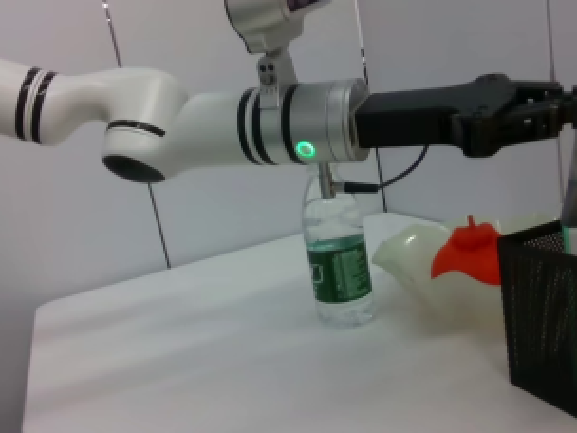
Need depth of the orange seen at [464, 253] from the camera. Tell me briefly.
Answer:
Around 21 in.
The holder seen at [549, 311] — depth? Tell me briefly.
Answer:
Depth: 14 in.
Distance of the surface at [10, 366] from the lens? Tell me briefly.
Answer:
33 in, roughly.
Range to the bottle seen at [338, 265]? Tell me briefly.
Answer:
I'd say 21 in.
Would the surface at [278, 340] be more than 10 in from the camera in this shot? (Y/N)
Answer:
Y.
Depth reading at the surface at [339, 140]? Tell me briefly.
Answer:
The surface at [339, 140] sits about 15 in away.
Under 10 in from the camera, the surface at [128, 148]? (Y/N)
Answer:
N.
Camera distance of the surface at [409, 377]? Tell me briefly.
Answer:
Looks like 17 in.
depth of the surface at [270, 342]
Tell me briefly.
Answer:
Roughly 22 in from the viewpoint.
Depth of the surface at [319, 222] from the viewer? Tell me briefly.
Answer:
About 21 in.
